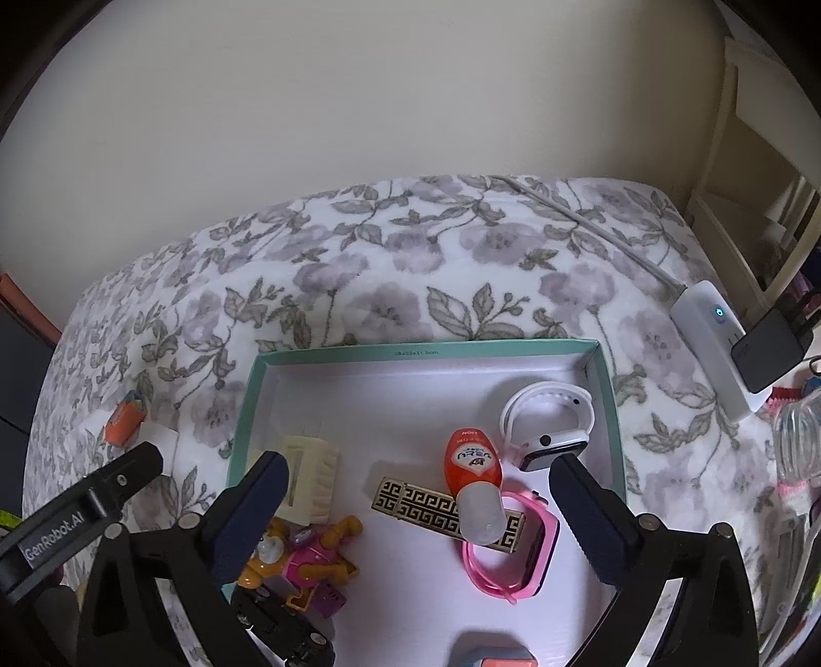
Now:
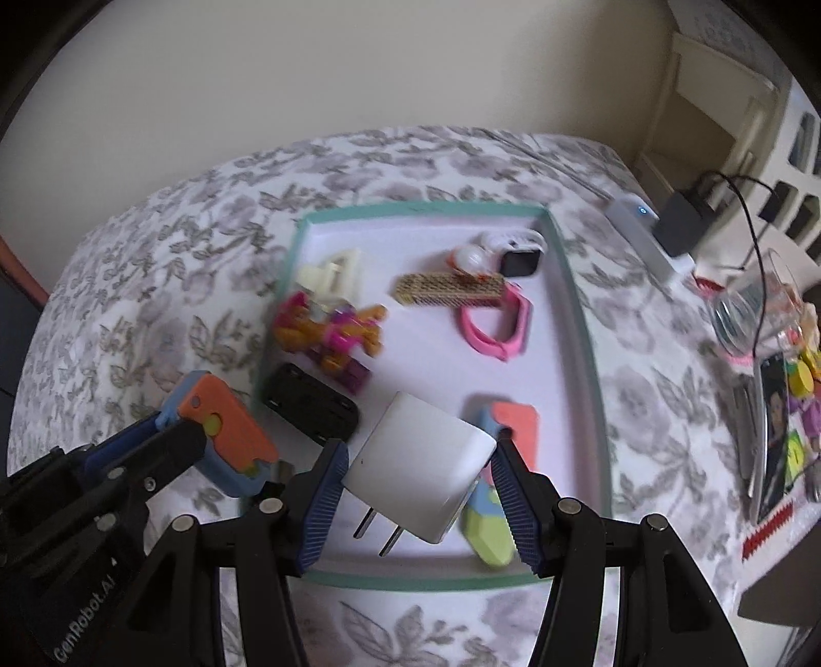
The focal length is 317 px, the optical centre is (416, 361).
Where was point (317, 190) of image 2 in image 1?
[287, 291]
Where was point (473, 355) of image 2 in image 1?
[472, 589]
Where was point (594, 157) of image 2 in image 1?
[647, 211]
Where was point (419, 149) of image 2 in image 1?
[420, 216]
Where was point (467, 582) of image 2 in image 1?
out of view
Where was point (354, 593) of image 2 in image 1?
out of view
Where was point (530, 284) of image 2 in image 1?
hidden
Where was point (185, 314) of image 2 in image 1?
hidden
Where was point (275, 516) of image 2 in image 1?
on the gripper
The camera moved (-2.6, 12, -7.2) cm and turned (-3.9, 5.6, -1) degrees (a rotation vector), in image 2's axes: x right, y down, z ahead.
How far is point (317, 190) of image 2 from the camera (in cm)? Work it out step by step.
Match in image 1: (287, 291)
Lens distortion: too large to triangulate
Estimated depth: about 32.5 cm
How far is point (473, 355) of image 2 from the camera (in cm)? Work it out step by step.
Match in image 1: (472, 589)
Lens distortion: too large to triangulate
Estimated depth: about 22.4 cm
